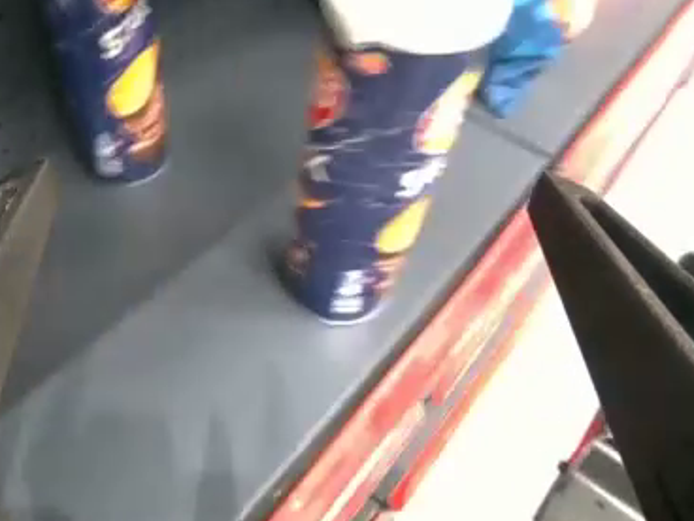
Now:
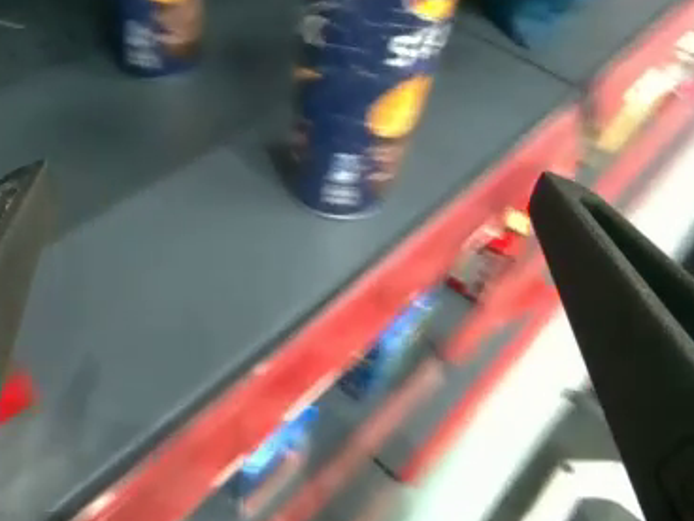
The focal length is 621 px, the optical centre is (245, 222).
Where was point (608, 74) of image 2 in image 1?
[579, 143]
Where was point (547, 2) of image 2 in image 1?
[518, 68]
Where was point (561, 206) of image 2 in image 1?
on the gripper
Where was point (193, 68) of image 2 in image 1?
[164, 166]
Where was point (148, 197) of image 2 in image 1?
[130, 329]
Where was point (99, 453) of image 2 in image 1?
out of view
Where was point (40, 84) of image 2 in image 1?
hidden
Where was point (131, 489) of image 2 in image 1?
out of view
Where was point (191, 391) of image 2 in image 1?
out of view
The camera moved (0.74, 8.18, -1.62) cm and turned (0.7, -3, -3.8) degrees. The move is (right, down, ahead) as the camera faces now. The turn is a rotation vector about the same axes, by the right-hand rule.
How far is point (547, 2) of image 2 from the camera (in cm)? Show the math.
Same point in image 1: (518, 68)
Lens distortion: small
With the camera's turn undone = (518, 68) rotated by (-0.7, 3, 3.8) degrees = (567, 92)
Disparity in y = 92 - 2 = 90 px
Pixels from centre = 92 - 222 = -130 px
Depth = (focal length * move down - pixels from centre * move ahead) / disparity = (621 * 8.18 - (-130) * (-1.62)) / 90 = (5079.78 - 210.6) / 90 = 4869.18 / 90 = 54.1 cm
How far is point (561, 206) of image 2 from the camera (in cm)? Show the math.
Same point in image 1: it moves with the camera, so can't triangulate
Depth: about 11.3 cm
